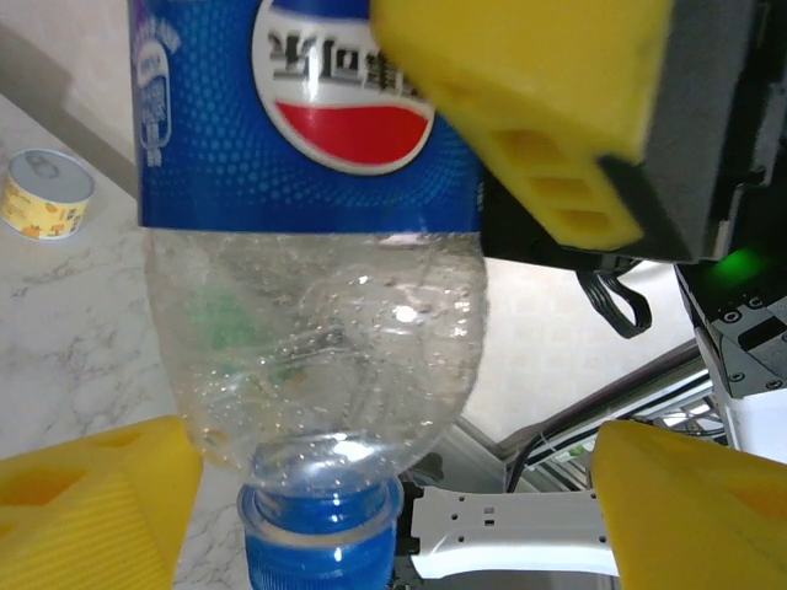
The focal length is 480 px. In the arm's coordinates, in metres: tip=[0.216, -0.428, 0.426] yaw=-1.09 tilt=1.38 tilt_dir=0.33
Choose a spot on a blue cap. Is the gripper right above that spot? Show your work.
Blue cap: at (320, 531)
Where the gripper would land: (396, 442)
Offset right in the picture ~ -0.010 m
Offset up in the picture ~ -0.017 m
Picture right, in the arm's axes = (cos(yaw), sin(yaw)) = (cos(-1.09), sin(-1.09)) = (0.462, -0.887)
Picture up, in the arm's axes = (-sin(yaw), cos(yaw)) = (0.887, 0.462)
Move = offset right * picture right + offset up * picture up = -0.010 * (0.462, -0.887) + (-0.017) * (0.887, 0.462) = (-0.020, 0.001) m
Target = tip + move = (0.216, -0.428) + (-0.020, 0.001) = (0.196, -0.427) m
Distance to move = sqrt((-0.020)**2 + 0.001**2) = 0.02002 m
Lined up (within 0.02 m)? 0.02002 >= 0.02, so no
